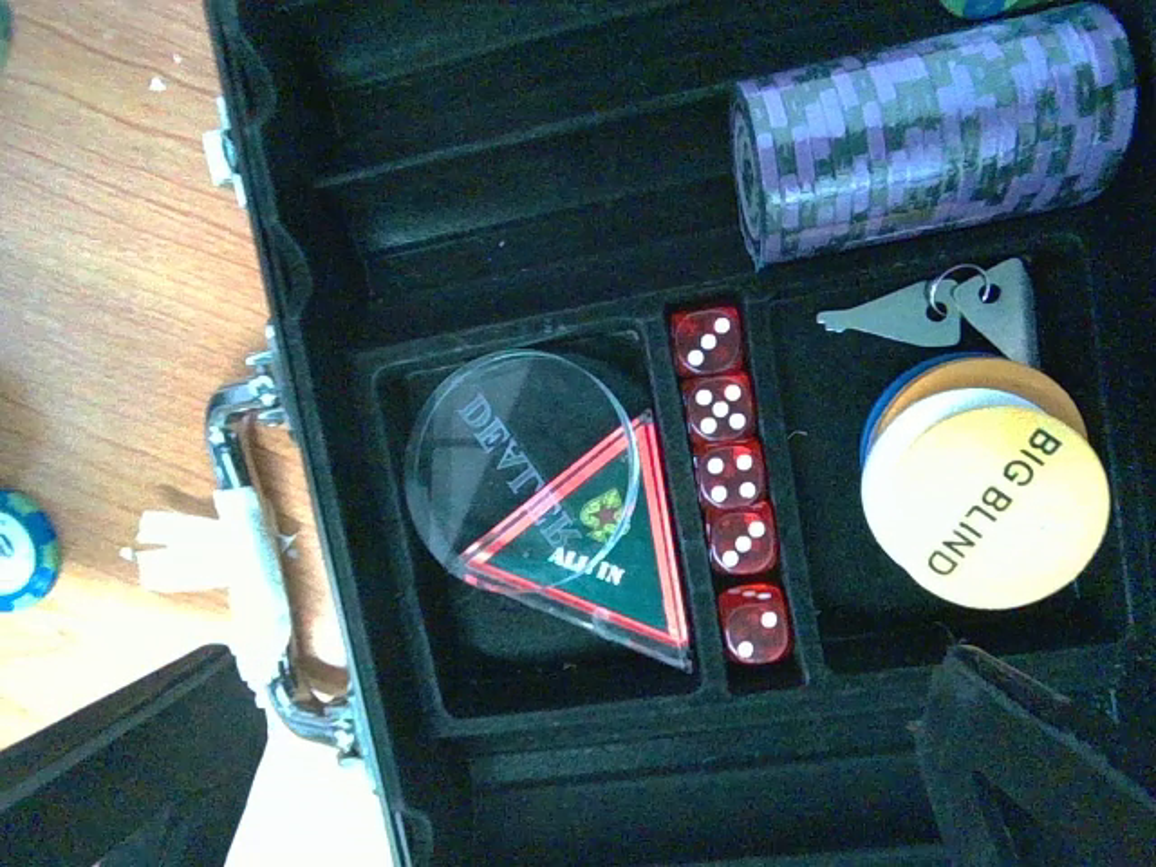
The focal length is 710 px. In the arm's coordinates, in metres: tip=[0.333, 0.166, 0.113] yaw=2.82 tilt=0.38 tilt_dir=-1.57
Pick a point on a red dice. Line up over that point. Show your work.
Red dice: pixel (752, 609)
Where the gripper would land: (632, 533)
Error right in the image: about 0.030 m
Error up in the image: about -0.017 m
Image right, in the arm's axes = (cos(yaw), sin(yaw)) = (cos(2.82), sin(2.82)) = (-0.949, 0.316)
Image up, in the arm's axes = (-sin(yaw), cos(yaw)) = (-0.316, -0.949)
Move = error right * image right + error up * image up = 0.030 * (-0.949, 0.316) + (-0.017) * (-0.316, -0.949) = (-0.023, 0.026) m
Target = tip + move = (0.333, 0.166) + (-0.023, 0.026) = (0.310, 0.192) m
Distance to move = sqrt((-0.023)^2 + 0.026^2) = 0.035 m
Lined up already (within 0.02 m)? 0.035 >= 0.02, so no
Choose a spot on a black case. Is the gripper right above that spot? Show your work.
Black case: pixel (479, 179)
Where the gripper would land: (632, 533)
Error right in the image: about -0.039 m
Error up in the image: about 0.089 m
Image right, in the arm's axes = (cos(yaw), sin(yaw)) = (cos(2.82), sin(2.82)) = (-0.949, 0.316)
Image up, in the arm's axes = (-sin(yaw), cos(yaw)) = (-0.316, -0.949)
Move = error right * image right + error up * image up = -0.039 * (-0.949, 0.316) + 0.089 * (-0.316, -0.949) = (0.009, -0.097) m
Target = tip + move = (0.333, 0.166) + (0.009, -0.097) = (0.342, 0.069) m
Distance to move = sqrt(0.009^2 + (-0.097)^2) = 0.097 m
Lined up (within 0.02 m)? 0.097 >= 0.02, so no
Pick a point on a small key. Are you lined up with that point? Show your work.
Small key: pixel (900, 316)
Where the gripper would land: (632, 533)
Error right in the image: about 0.066 m
Error up in the image: about 0.056 m
Image right, in the arm's axes = (cos(yaw), sin(yaw)) = (cos(2.82), sin(2.82)) = (-0.949, 0.316)
Image up, in the arm's axes = (-sin(yaw), cos(yaw)) = (-0.316, -0.949)
Move = error right * image right + error up * image up = 0.066 * (-0.949, 0.316) + 0.056 * (-0.316, -0.949) = (-0.080, -0.032) m
Target = tip + move = (0.333, 0.166) + (-0.080, -0.032) = (0.253, 0.134) m
Distance to move = sqrt((-0.080)^2 + (-0.032)^2) = 0.086 m
Lined up (within 0.02 m)? 0.086 >= 0.02, so no
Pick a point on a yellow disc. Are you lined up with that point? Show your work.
Yellow disc: pixel (988, 510)
Where the gripper would land: (632, 533)
Error right in the image: about 0.081 m
Error up in the image: about 0.010 m
Image right, in the arm's axes = (cos(yaw), sin(yaw)) = (cos(2.82), sin(2.82)) = (-0.949, 0.316)
Image up, in the arm's axes = (-sin(yaw), cos(yaw)) = (-0.316, -0.949)
Move = error right * image right + error up * image up = 0.081 * (-0.949, 0.316) + 0.010 * (-0.316, -0.949) = (-0.080, 0.016) m
Target = tip + move = (0.333, 0.166) + (-0.080, 0.016) = (0.253, 0.182) m
Distance to move = sqrt((-0.080)^2 + 0.016^2) = 0.082 m
Lined up (within 0.02 m)? 0.082 >= 0.02, so no
